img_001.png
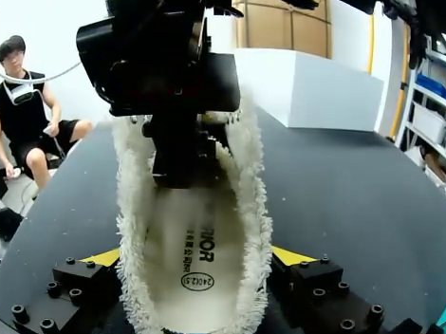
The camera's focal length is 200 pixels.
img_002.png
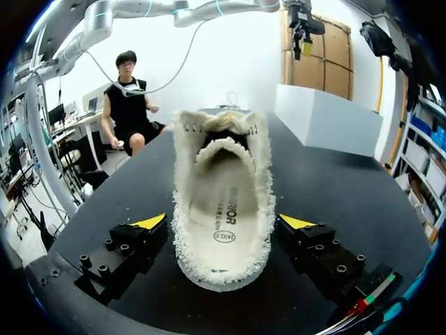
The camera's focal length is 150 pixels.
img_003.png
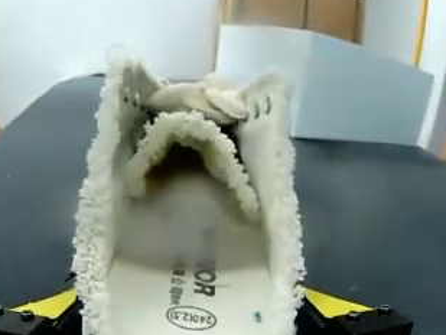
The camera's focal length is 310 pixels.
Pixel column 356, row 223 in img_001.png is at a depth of 161 millimetres.
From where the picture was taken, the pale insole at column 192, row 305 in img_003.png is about 97 millimetres away.
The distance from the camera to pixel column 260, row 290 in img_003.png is 105 millimetres.
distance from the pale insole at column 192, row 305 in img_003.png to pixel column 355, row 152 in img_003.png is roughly 353 millimetres
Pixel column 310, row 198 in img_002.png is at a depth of 173 millimetres.
